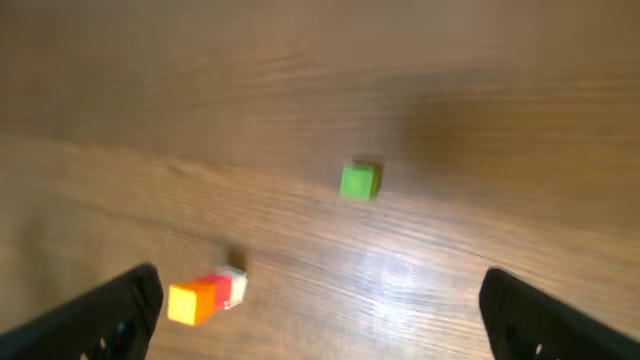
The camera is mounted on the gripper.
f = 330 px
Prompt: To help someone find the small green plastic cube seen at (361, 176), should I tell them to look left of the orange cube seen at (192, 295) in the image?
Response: No.

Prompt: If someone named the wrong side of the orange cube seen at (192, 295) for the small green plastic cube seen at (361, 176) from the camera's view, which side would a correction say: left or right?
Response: Right.

